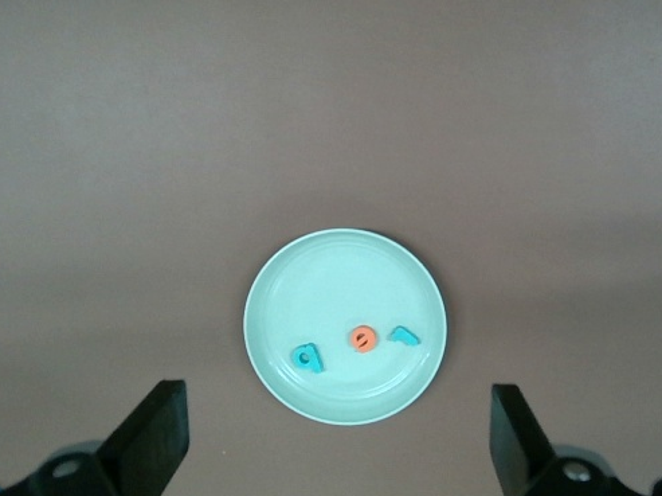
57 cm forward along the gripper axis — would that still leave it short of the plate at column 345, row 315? No
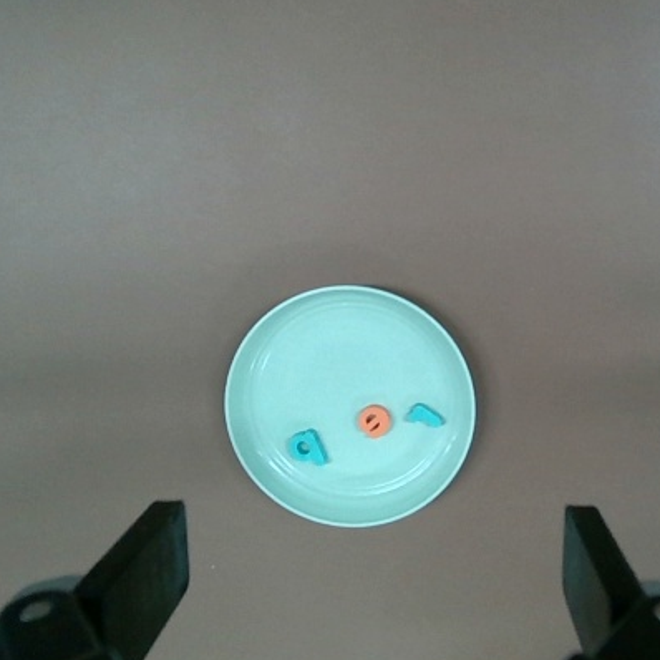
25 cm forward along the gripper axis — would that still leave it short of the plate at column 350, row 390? Yes
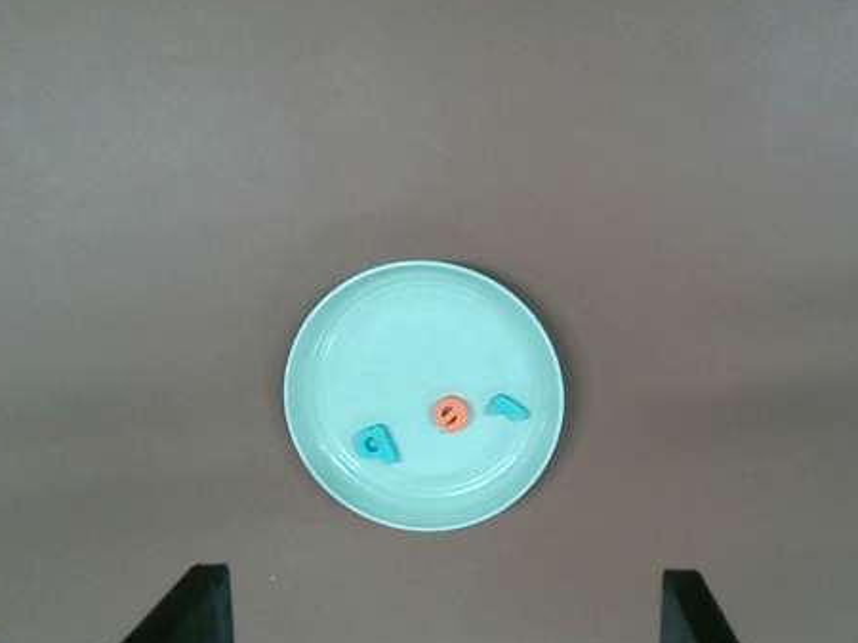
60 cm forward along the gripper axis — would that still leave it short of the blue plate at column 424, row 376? No
